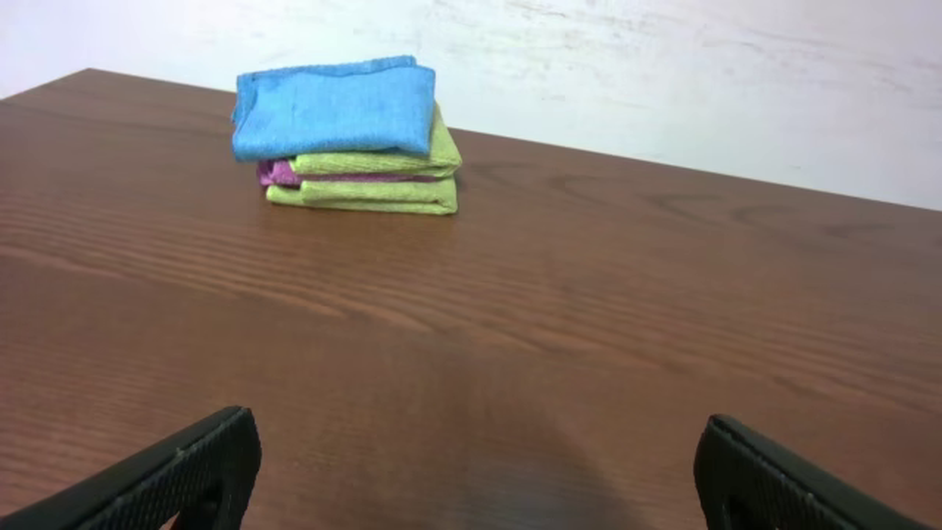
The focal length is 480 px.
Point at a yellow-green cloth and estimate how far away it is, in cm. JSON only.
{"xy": [406, 198], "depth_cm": 43.0}
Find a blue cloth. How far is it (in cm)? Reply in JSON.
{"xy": [358, 105], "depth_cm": 40.9}
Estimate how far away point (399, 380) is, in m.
0.294
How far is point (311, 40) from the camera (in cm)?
59.0
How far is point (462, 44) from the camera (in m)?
0.577
